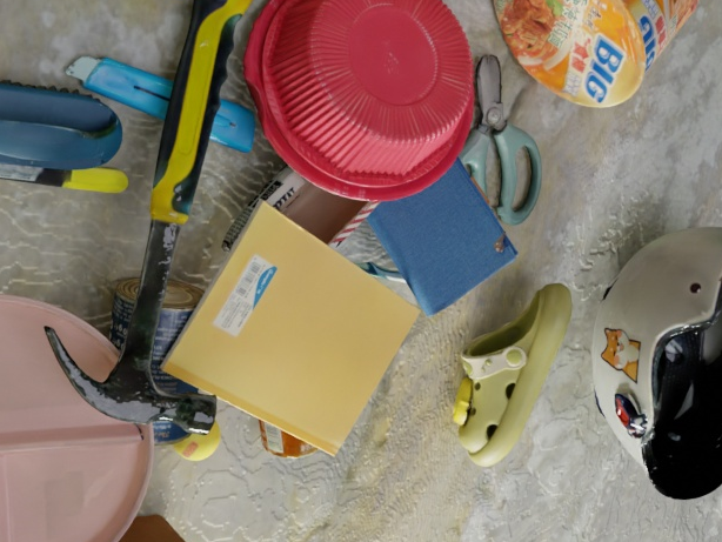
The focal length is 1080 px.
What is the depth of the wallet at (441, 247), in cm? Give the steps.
Edges: (381, 202), (447, 306)
True span ≈ 10.6 cm
Apparent span = √((447 - 381)² + (306 - 202)²) = 123 px
Distance = focal length × true span / apparent span = 1080 × 10.6 / 123 = 93.1 cm
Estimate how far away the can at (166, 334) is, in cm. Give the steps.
Edges: (171, 279), (158, 445)
True span ≈ 12.7 cm
Apparent span = √((171 - 158)² + (445 - 279)²) = 167 px
Distance = focal length × true span / apparent span = 1080 × 12.7 / 167 = 82.1 cm
